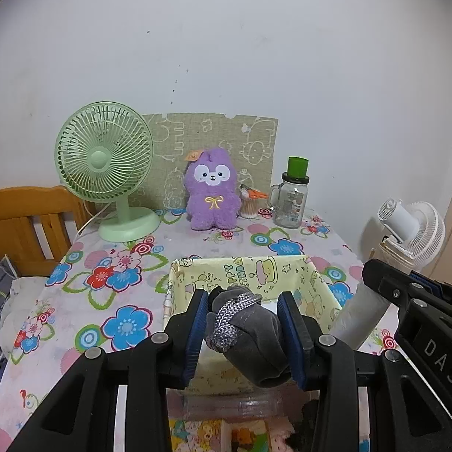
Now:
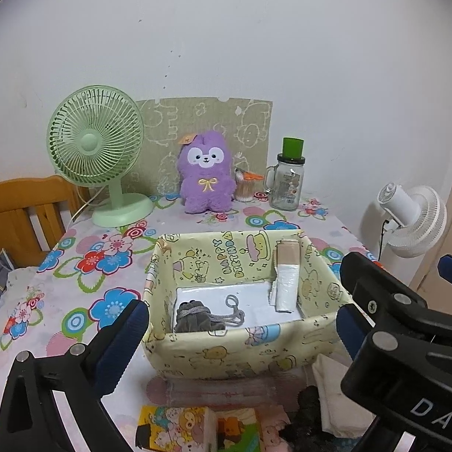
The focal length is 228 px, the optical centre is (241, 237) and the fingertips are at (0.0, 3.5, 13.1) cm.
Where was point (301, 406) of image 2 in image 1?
[305, 417]
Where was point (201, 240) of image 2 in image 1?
[213, 265]
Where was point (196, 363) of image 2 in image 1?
[213, 382]
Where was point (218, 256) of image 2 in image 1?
[228, 279]
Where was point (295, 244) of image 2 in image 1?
[300, 269]
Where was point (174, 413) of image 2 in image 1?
[192, 426]
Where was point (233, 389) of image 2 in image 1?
[244, 403]
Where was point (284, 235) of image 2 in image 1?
[290, 260]
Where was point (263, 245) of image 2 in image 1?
[270, 270]
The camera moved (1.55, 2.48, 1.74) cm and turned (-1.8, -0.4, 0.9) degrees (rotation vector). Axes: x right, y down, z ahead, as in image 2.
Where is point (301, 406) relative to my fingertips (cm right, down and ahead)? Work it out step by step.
Same point in image 1: (305, 417)
Lens distortion: too large to triangulate
Depth by eye: about 16.1 cm
Right of the camera: about 5.5 cm
Down from the camera: about 15.5 cm
Offset = (right, down, depth) - fingertips = (5.5, 15.5, 16.1) - (0.0, 3.5, 13.1) = (5.5, 12.0, 3.0) cm
If I closed now, would that point be between the fingertips? no
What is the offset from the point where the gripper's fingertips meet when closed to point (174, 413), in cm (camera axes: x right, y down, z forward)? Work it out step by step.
Same point in image 1: (192, 426)
Lens distortion: too large to triangulate
Depth by eye: about 14.6 cm
Right of the camera: about -5.8 cm
Down from the camera: about 15.2 cm
Offset = (right, down, depth) - fingertips = (-5.8, 15.2, 14.6) - (0.0, 3.5, 13.1) = (-5.8, 11.7, 1.5) cm
If I closed now, would that point be between the fingertips? no
